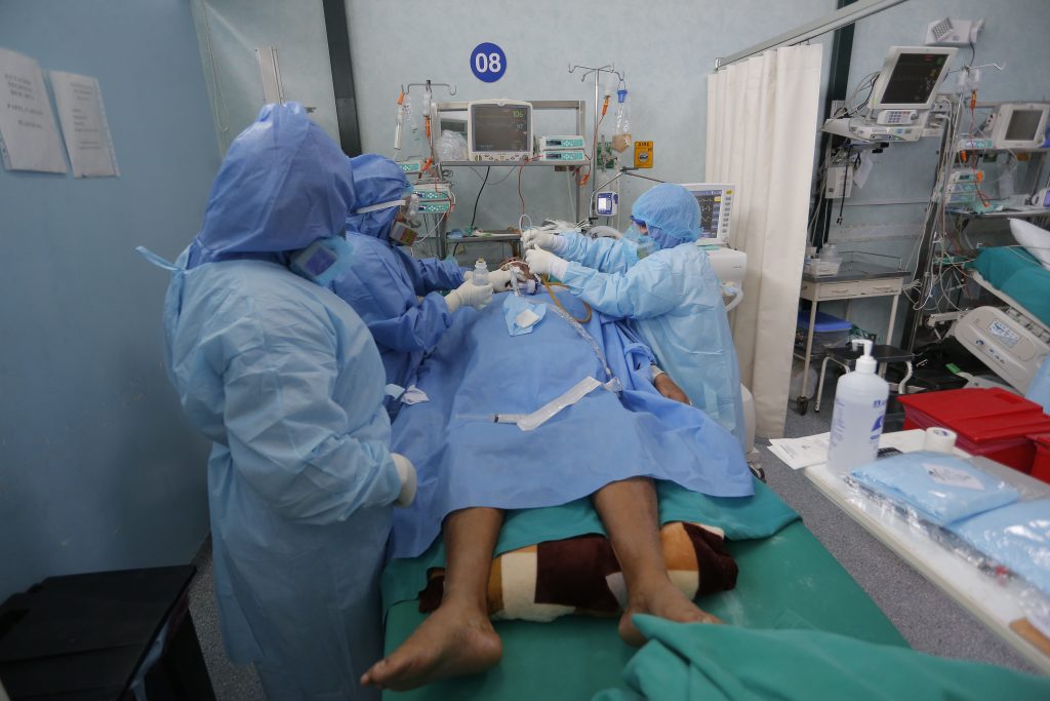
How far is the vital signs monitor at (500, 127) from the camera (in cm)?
252.9
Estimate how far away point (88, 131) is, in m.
1.516
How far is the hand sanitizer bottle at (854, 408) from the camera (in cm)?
95.3
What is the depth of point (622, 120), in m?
2.914
